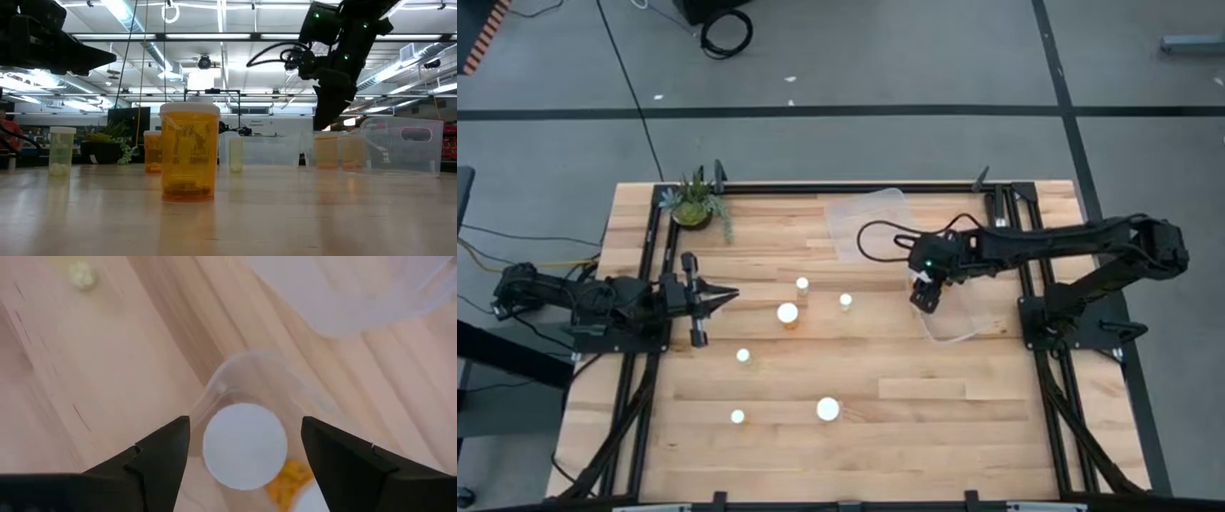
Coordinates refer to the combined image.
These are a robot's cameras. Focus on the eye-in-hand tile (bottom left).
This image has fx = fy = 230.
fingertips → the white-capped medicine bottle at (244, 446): 1.6 cm
